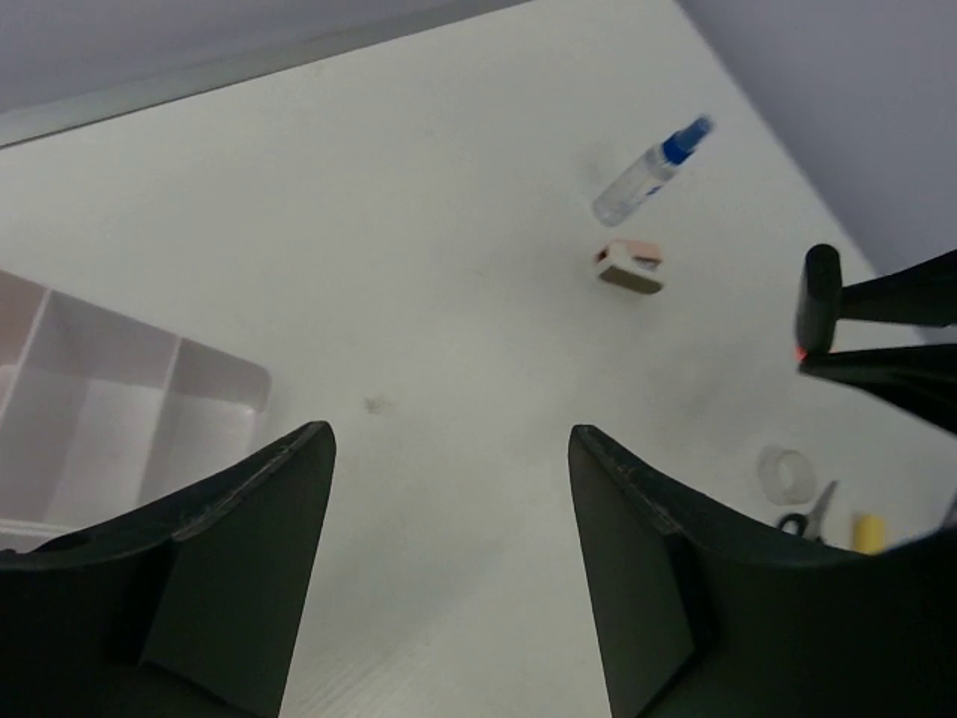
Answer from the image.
Question: how far from the tiny labelled bottle are the gripper tips right now
A) 22.1 cm
B) 132.1 cm
C) 72.8 cm
D) 40.2 cm
Answer: D

